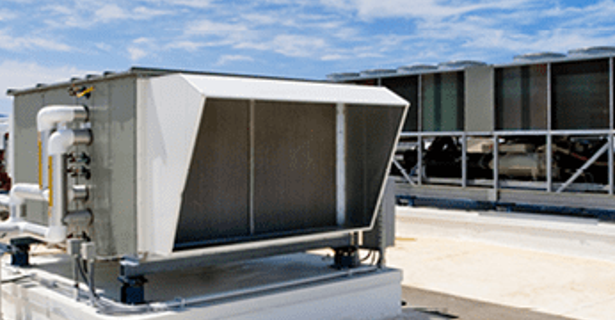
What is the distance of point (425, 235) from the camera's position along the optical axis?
14.9 meters

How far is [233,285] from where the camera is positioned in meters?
7.51

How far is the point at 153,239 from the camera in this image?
20.8 ft

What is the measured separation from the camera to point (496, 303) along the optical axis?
8710mm

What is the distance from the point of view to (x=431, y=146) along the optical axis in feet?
53.8

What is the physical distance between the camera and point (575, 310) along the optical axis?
27.3ft

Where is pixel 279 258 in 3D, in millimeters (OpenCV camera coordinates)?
(-333, 1212, 9075)

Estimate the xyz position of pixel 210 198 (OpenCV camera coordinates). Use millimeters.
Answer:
(-922, 369, 7148)

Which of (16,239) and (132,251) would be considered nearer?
(132,251)

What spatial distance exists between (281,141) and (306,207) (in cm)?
75

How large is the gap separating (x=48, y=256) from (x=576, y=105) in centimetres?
903

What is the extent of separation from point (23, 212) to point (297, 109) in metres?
3.46

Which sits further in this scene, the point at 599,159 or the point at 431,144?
the point at 431,144

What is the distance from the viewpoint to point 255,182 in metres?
7.43

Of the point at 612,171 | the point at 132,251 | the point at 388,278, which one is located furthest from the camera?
the point at 612,171

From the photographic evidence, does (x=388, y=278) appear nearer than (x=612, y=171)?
Yes

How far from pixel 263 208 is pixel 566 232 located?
273 inches

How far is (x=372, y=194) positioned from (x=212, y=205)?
5.93 feet

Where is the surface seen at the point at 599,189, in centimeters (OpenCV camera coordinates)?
(527, 53, 1311)

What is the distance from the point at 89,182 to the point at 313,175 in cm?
225

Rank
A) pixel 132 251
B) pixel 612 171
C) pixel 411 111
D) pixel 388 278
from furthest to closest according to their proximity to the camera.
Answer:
pixel 411 111, pixel 612 171, pixel 388 278, pixel 132 251

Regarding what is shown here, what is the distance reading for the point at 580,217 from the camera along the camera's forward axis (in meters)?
13.2

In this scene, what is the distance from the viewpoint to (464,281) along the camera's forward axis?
1008 cm
